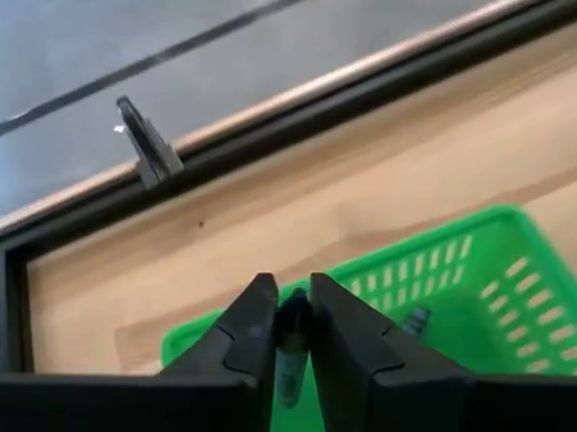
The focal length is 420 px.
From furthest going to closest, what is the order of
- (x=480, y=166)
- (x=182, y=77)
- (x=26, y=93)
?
(x=26, y=93) → (x=182, y=77) → (x=480, y=166)

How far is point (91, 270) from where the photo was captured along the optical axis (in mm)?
247

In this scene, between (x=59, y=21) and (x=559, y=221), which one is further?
(x=59, y=21)

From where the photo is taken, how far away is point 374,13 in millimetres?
1622

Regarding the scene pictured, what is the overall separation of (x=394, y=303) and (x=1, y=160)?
6.112ft

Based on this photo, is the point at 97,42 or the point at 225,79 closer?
the point at 225,79

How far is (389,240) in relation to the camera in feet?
0.751

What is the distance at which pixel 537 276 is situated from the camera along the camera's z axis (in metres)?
0.163

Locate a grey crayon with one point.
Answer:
(289, 362)

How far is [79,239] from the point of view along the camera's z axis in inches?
10.17

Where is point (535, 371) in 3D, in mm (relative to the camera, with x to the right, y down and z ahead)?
(104, 66, 181)

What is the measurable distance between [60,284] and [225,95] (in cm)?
139.8

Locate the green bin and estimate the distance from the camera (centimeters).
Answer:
(508, 311), 18.7 centimeters

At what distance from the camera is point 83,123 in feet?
5.261

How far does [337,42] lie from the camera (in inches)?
62.13

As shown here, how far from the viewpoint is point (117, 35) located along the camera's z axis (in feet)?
6.035

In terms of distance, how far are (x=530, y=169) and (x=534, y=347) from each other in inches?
4.05

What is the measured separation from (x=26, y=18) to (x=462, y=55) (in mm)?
2478

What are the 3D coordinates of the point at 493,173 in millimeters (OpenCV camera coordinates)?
(113, -24, 239)
